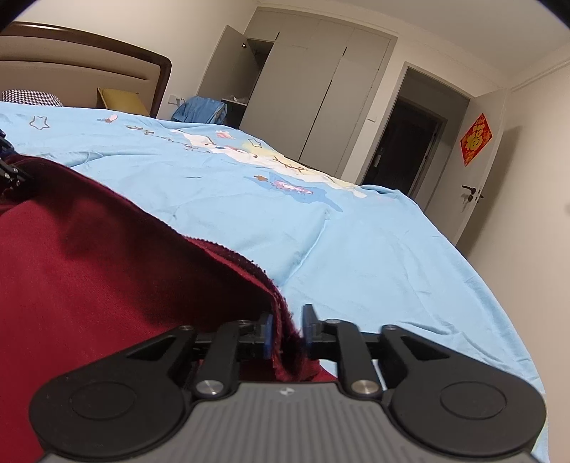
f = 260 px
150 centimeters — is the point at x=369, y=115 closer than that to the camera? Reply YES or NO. NO
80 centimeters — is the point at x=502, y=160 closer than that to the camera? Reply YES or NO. NO
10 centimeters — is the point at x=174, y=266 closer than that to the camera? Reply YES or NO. NO
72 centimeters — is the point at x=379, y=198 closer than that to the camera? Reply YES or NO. NO
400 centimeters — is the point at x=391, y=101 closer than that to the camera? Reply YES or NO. YES
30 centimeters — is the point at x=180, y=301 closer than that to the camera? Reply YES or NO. YES
